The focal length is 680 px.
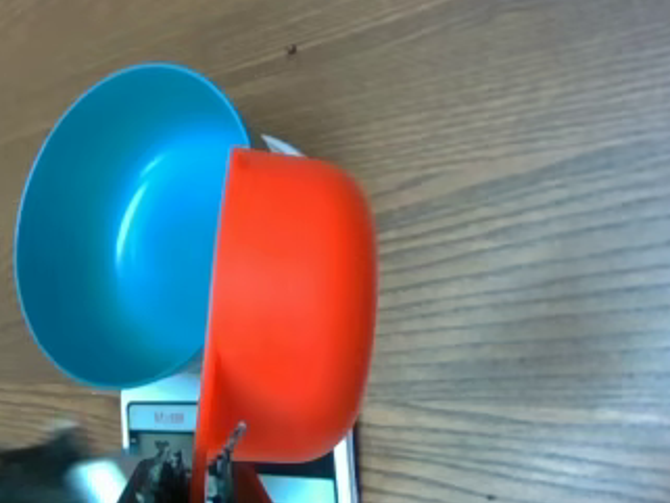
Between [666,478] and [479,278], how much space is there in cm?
11.3

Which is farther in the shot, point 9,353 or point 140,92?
point 9,353

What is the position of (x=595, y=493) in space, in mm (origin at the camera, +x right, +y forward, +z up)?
(110, 313, -104)

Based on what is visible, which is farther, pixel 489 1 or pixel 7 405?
pixel 7 405

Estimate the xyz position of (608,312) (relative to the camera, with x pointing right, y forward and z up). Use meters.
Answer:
(0.118, 0.324, -0.027)

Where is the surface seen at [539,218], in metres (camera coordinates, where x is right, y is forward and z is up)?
(0.095, 0.345, 0.016)

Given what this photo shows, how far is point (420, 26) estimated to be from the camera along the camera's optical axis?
0.393 m

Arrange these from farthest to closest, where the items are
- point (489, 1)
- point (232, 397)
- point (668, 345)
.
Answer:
point (489, 1), point (668, 345), point (232, 397)

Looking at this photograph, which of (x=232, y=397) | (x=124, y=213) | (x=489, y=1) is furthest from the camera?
(x=124, y=213)

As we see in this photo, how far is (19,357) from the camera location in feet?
1.615

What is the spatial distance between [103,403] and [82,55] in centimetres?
28.0

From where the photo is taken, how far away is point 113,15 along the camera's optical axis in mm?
515

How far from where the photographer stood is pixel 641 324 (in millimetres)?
318

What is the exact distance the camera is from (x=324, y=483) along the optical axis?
0.348m

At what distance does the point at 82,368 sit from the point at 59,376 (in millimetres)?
158

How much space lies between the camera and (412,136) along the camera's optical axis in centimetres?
38.2

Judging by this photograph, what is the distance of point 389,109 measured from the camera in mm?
391

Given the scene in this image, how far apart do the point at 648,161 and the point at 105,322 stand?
287 millimetres

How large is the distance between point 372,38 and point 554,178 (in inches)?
5.32

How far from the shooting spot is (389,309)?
369 millimetres

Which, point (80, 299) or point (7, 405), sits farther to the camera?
point (7, 405)

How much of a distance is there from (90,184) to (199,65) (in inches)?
4.93

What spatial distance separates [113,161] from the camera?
1.289 ft
